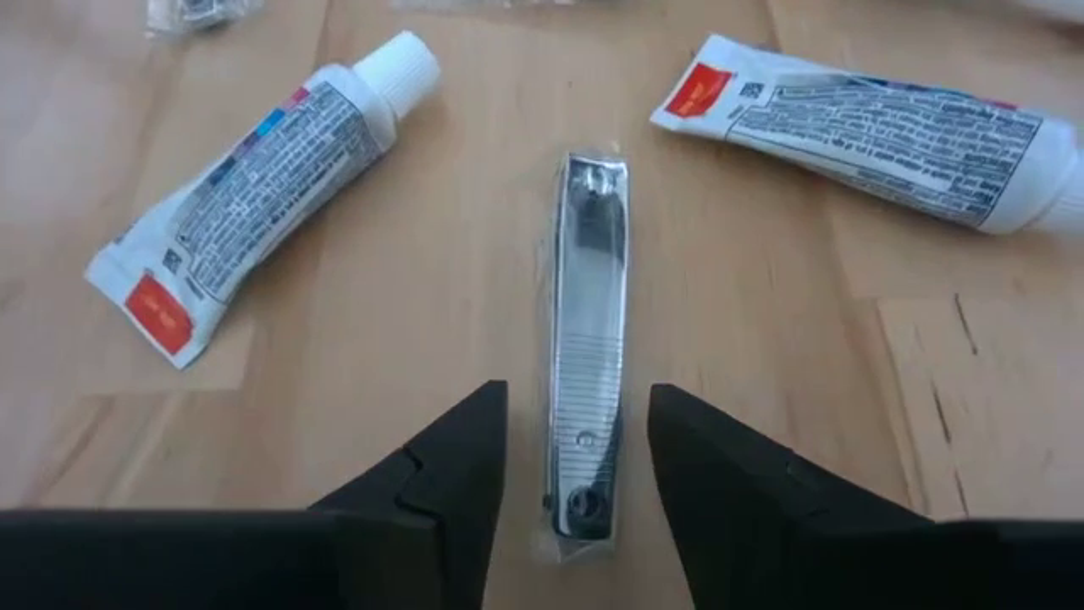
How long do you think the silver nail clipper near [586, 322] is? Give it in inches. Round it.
around 3 inches
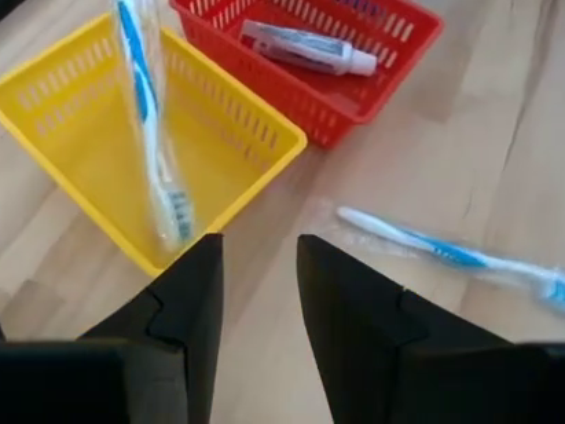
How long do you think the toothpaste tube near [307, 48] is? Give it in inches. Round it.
around 4 inches
